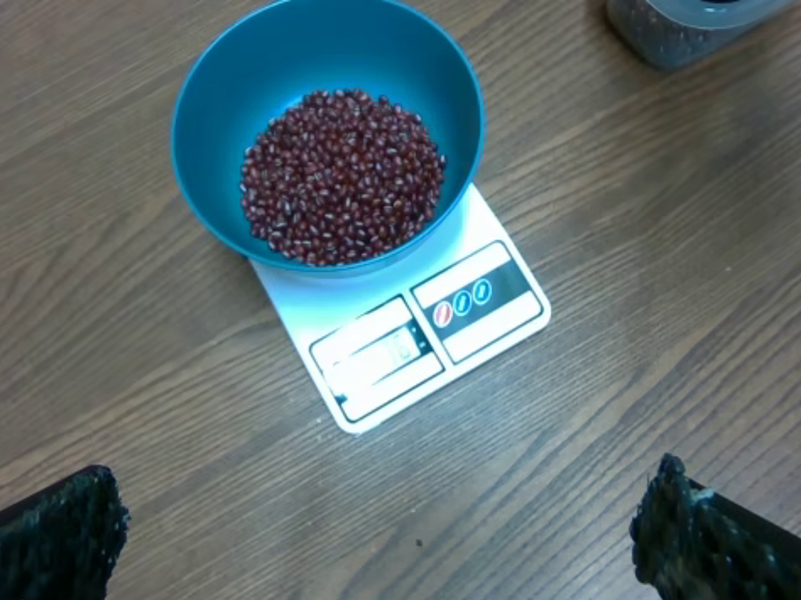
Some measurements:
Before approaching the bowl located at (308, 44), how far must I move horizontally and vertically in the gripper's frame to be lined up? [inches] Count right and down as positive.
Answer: -2.0, -2.7
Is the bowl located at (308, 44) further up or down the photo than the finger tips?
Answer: up
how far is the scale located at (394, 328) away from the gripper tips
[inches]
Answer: 9.7
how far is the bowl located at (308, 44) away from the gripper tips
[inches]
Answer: 12.2
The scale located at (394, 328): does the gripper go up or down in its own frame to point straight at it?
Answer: down
